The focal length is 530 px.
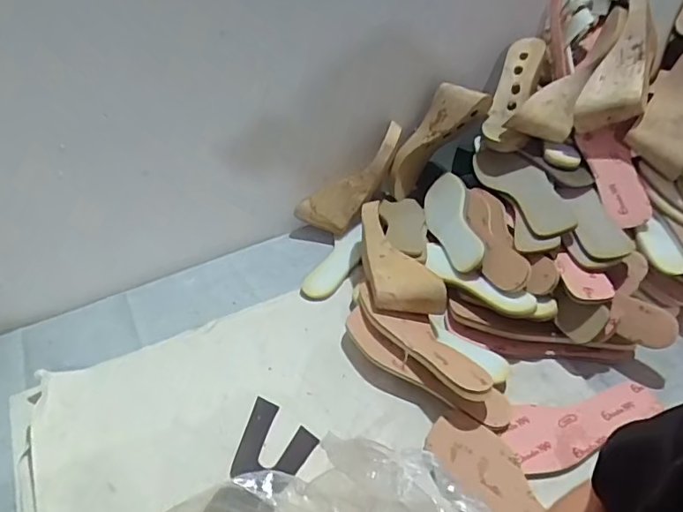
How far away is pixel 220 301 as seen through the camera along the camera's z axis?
2.635 ft

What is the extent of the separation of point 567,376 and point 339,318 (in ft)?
1.029

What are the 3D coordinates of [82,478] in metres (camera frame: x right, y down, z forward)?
(-0.284, 0.243, 0.586)

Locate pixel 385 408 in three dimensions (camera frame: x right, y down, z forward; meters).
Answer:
(0.055, 0.190, 0.669)

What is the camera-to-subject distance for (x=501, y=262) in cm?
71.6

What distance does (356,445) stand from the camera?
44.0 centimetres

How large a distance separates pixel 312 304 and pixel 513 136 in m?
0.383

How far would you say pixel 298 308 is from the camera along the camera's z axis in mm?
791

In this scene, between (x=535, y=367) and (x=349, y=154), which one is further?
(x=349, y=154)

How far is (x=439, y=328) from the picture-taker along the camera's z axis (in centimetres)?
72.2

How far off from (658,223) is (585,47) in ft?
0.920

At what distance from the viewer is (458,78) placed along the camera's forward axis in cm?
118.4

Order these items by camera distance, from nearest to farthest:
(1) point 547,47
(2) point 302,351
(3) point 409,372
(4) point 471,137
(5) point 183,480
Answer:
1. (5) point 183,480
2. (3) point 409,372
3. (2) point 302,351
4. (1) point 547,47
5. (4) point 471,137

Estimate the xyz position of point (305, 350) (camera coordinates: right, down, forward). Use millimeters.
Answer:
(-49, 130, 732)

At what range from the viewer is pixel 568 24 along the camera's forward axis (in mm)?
756

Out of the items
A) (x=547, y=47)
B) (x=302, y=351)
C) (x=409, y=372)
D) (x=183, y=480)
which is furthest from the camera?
(x=547, y=47)

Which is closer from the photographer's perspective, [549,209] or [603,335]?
[603,335]

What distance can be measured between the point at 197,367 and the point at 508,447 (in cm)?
39.0

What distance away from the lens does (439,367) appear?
63.3 cm

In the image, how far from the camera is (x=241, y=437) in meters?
0.632

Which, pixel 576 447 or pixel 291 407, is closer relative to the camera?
pixel 576 447

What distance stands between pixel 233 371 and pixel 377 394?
18.8 cm

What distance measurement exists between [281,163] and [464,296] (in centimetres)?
36.1
